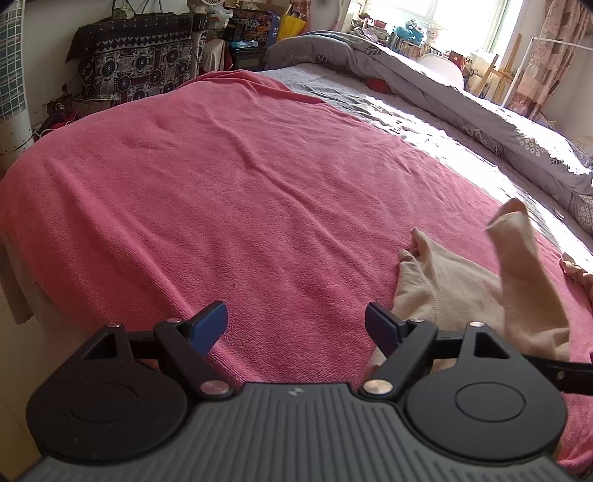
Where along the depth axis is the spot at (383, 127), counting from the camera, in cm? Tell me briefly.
From where the picture was taken, the spot at (383, 127) is about 60.4 centimetres away.
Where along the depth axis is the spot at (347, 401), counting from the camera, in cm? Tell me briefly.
From where the picture was taken, the spot at (347, 401) is about 5.6 centimetres away.
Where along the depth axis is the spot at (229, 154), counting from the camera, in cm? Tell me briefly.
From where the picture was taken, the spot at (229, 154) is about 32.2 centimetres away.
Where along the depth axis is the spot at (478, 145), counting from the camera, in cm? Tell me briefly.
From where the picture was taken, the spot at (478, 145) is about 87.8 centimetres away.
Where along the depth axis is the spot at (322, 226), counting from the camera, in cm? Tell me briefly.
From where the picture was taken, the spot at (322, 226) is about 27.4 centimetres away.
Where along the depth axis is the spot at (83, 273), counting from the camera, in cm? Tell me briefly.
From where the picture was taken, the spot at (83, 273) is about 16.4 centimetres away.
